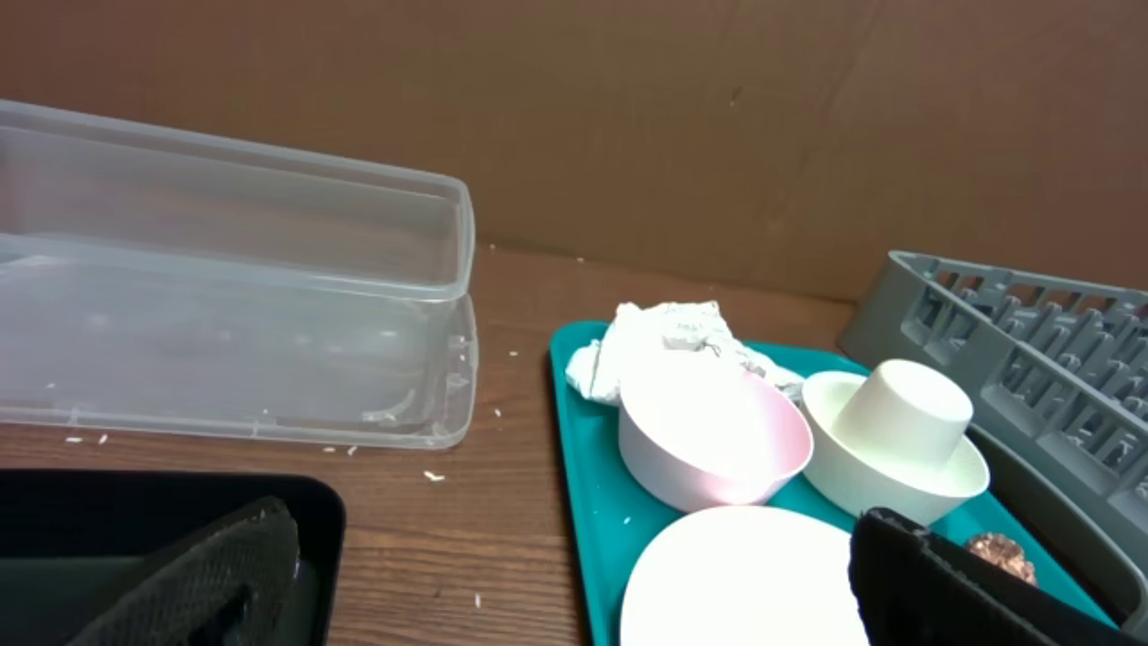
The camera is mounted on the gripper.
Question: For my lab report, what is the width of the bowl at (714,438) (metres)?
Answer: 0.117 m

